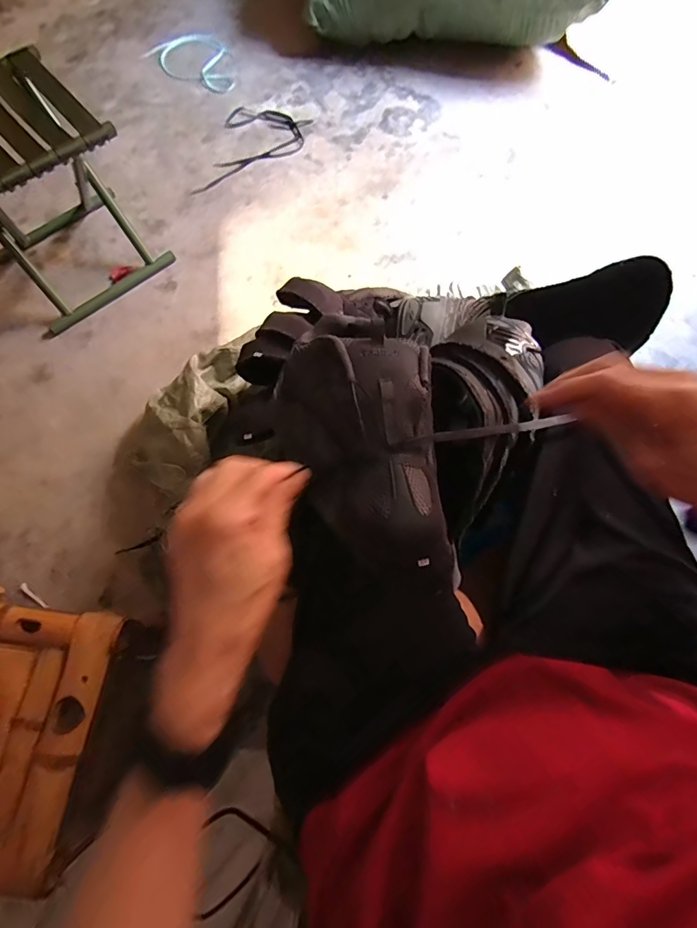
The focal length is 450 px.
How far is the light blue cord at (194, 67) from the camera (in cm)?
120.6
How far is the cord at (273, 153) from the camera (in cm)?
112.6
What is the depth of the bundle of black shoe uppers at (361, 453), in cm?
39.6
